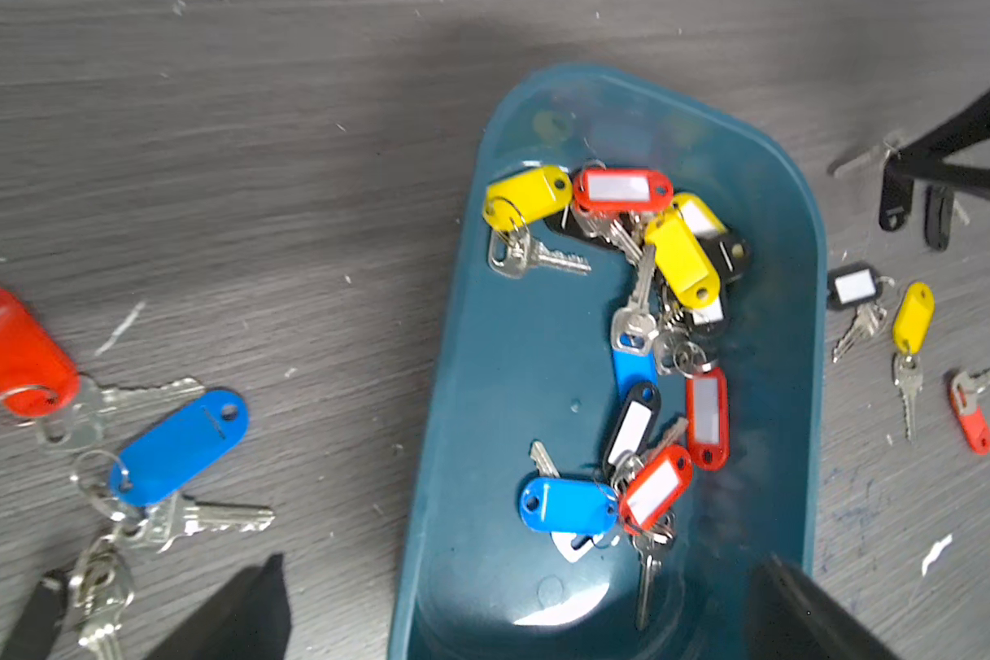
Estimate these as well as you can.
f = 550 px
The left/right gap between the gripper fingers and the yellow-tagged key seen at [684, 265] measures 89 mm right.
The left-right offset of the red tag seen at [6, 347] with respect to the end effector is 170 mm left.
The yellow-tagged key seen at [684, 265] lies at roughly 268 mm from the camera.
